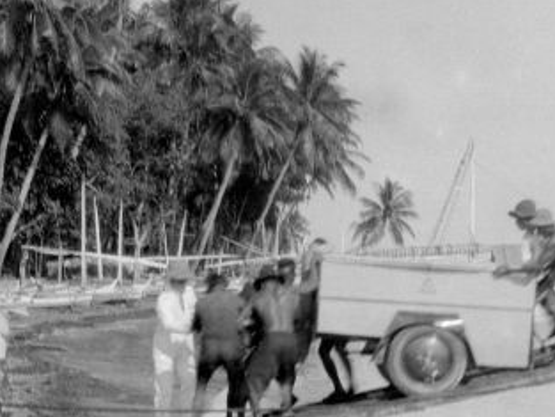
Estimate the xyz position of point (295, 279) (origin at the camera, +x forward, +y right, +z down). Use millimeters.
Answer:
(12138, 152, 609)

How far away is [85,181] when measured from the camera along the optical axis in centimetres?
5005

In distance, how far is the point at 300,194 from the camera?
71.9 metres

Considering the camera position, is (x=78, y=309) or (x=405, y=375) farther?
(x=78, y=309)

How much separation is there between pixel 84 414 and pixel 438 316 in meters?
6.10

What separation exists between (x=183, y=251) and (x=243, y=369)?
180ft

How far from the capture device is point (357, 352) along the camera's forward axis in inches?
462

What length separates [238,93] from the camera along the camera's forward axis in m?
55.5

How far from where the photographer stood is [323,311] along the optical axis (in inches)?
422

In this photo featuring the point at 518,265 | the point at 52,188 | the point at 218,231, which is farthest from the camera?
the point at 218,231

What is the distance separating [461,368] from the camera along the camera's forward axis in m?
10.6

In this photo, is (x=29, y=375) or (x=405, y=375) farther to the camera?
(x=29, y=375)

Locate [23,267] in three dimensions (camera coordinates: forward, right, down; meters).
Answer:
(51.34, -9.09, 2.12)

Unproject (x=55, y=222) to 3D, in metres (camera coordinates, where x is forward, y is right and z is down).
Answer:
(52.50, -8.12, 0.54)

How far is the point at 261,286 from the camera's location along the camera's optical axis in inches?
433

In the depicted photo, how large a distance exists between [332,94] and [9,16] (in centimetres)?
2498

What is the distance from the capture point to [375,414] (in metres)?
10.6

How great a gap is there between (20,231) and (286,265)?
41.7 m

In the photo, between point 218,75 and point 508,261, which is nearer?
point 508,261

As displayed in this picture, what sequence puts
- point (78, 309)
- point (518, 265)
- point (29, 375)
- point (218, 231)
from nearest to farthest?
1. point (518, 265)
2. point (29, 375)
3. point (78, 309)
4. point (218, 231)

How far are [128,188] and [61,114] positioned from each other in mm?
7509

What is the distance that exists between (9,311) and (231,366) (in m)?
25.1

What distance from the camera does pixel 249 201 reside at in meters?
69.0
